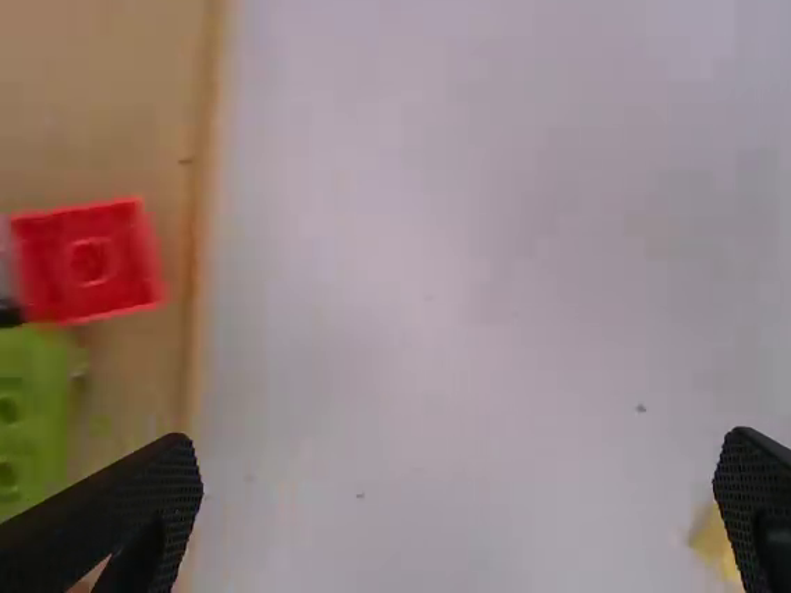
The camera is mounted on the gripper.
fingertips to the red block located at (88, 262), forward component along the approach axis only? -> 6.4 cm from the fingertips.
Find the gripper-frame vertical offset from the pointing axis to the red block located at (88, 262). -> Go 0.7 cm up.
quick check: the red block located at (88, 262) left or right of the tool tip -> Looks like left.
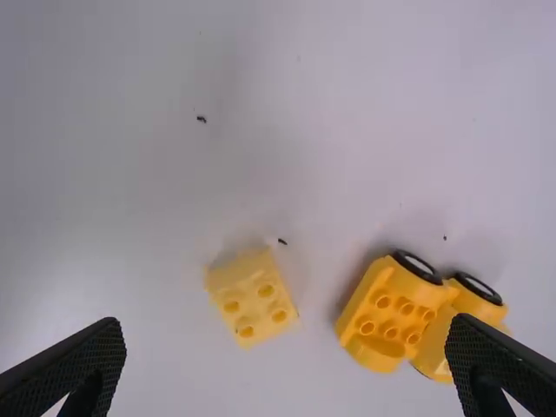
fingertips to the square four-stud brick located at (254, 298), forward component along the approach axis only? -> 4.6 cm from the fingertips.
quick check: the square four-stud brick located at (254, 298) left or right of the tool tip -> Looks like left.
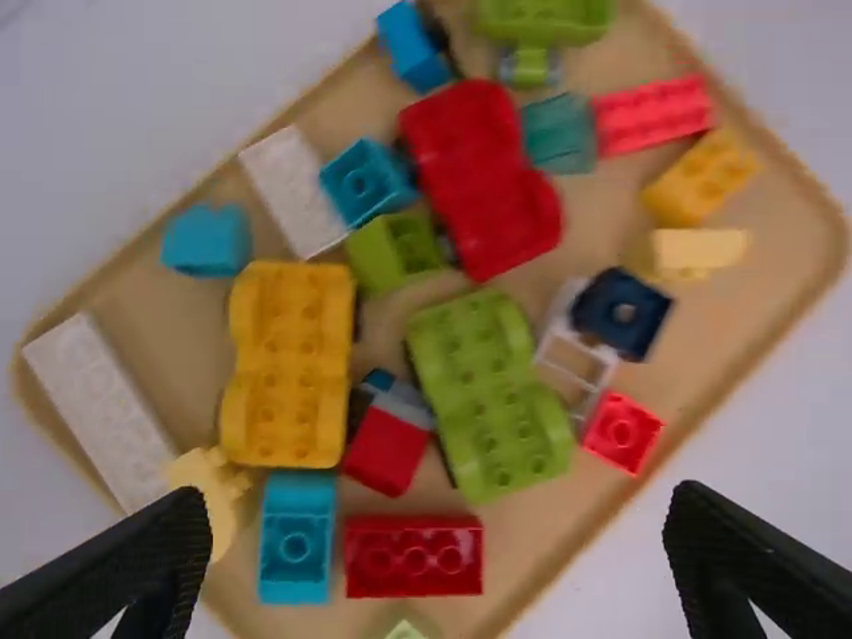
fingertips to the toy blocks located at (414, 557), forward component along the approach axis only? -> 10.2 cm from the fingertips.
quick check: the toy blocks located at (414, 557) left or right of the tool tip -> Looks like left.
